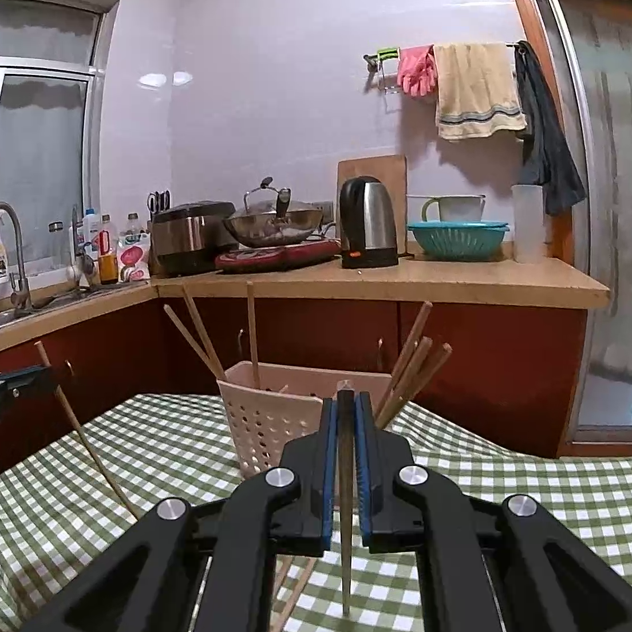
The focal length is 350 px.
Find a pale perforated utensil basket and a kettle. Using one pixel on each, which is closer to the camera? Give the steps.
Pale perforated utensil basket: pixel (263, 419), depth ≈ 34.8 cm
Kettle: pixel (364, 204), depth ≈ 81.9 cm
Comparison: 34.8 < 81.9
Closer: pale perforated utensil basket
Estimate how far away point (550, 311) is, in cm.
56.6
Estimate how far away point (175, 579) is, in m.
0.046
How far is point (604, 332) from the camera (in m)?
1.197
